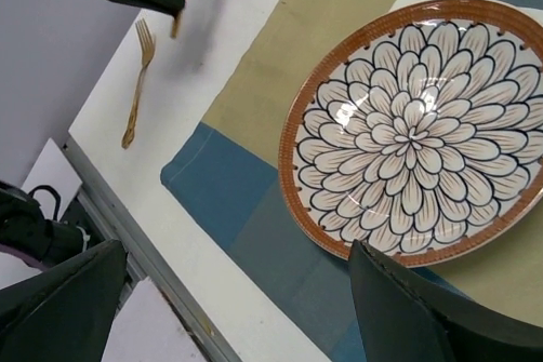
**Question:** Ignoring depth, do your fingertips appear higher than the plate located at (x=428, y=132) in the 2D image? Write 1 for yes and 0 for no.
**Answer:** 0

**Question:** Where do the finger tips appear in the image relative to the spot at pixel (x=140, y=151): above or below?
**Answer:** below

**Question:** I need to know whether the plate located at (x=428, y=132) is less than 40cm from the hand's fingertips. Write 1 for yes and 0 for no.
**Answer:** 1

